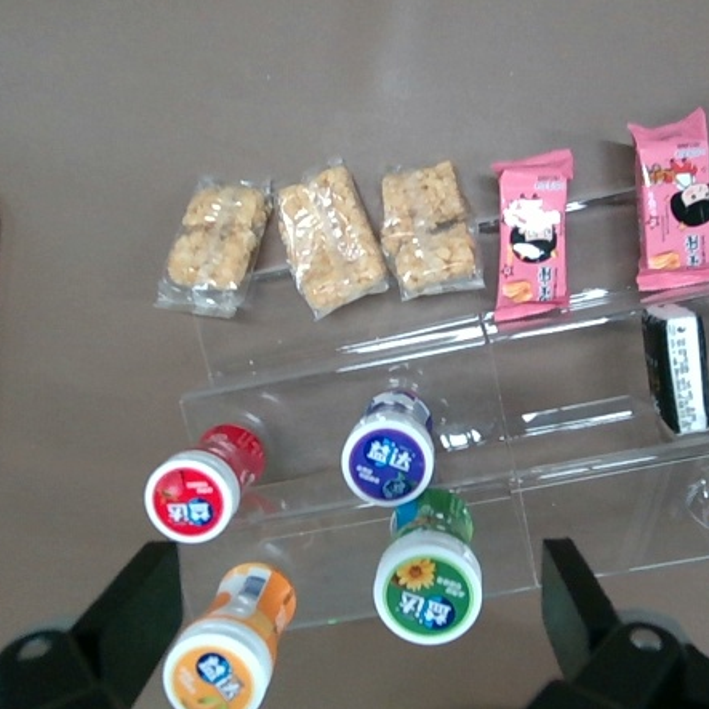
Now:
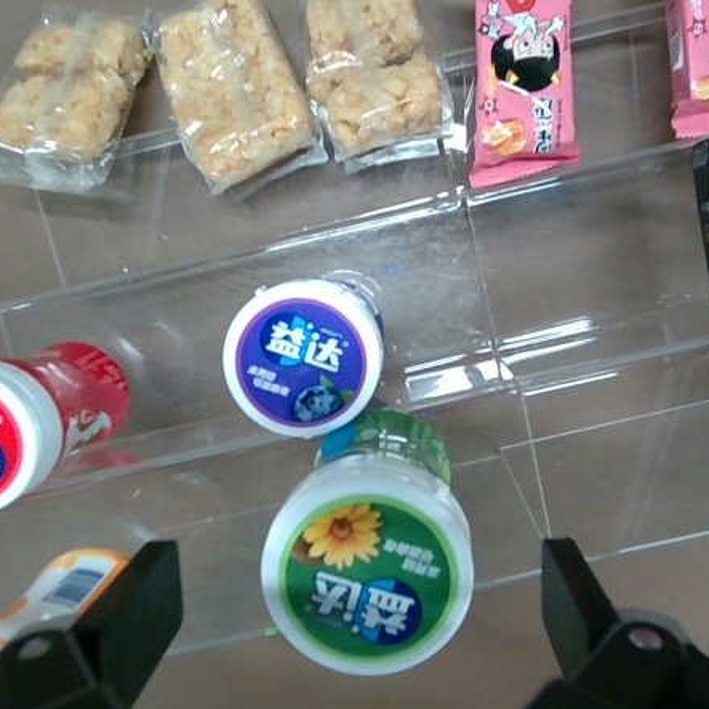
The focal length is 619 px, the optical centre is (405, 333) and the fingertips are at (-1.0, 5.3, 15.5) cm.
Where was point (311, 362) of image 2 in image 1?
[393, 465]
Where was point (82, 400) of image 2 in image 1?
[244, 470]
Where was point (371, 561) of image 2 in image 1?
[429, 587]
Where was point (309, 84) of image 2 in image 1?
[383, 242]
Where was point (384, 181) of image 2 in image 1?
[432, 304]
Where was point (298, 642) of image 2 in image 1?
[391, 626]
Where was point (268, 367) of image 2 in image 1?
[367, 466]
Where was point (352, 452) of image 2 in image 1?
[418, 525]
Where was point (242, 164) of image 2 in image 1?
[337, 300]
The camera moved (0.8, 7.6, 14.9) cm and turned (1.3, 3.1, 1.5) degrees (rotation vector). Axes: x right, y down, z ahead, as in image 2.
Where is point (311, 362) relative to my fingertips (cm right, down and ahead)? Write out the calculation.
Same point in image 1: (393, 465)
Lens distortion: small
Corrected for the turn = (393, 465) rotated by (-1.3, -3.1, -1.5) degrees = (363, 481)
Disparity in y = 481 - 362 = 119 px
Pixels from centre = 481 - 333 = 148 px
Depth = (focal length · move down - pixels from centre · move ahead) / disparity = (619 · 7.6 - 148 · 14.9) / 119 = (4704.4 - 2205.2) / 119 = 2499.2 / 119 = 21.0 cm
Right of the camera = (x - centre x) · depth / focal length = (311 - 405) · 21.0 / 619 = -3.2 cm
Down from the camera = (y - centre y) · depth / focal length = (362 - 333) · 21.0 / 619 = 1.0 cm
From the fingertips = (right, down, depth) - fingertips = (-3.2, 1.0, 21.0) - (-1.0, 5.3, 15.5) = (-2.2, -4.3, 5.5) cm
Is that point where the fingertips would close? no
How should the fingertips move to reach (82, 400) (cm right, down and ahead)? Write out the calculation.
Same point in image 1: (244, 470)
Lens distortion: small
Corrected for the turn = (244, 470) rotated by (-1.3, -3.1, -1.5) degrees = (211, 492)
Disparity in x = 211 - 82 = 129 px
Pixels from centre = 211 - 405 = -194 px
Depth = (focal length · move right - pixels from centre · move ahead) / disparity = (619 · 0.8 - (-194) · 14.9) / 129 = (495.2 - (-2890.6)) / 129 = 3385.8 / 129 = 26.2 cm
Right of the camera = (x - centre x) · depth / focal length = (82 - 405) · 26.2 / 619 = -13.7 cm
Down from the camera = (y - centre y) · depth / focal length = (400 - 333) · 26.2 / 619 = 2.8 cm
From the fingertips = (right, down, depth) - fingertips = (-13.7, 2.8, 26.2) - (-1.0, 5.3, 15.5) = (-12.7, -2.5, 10.7) cm
Is that point where the fingertips would close? no
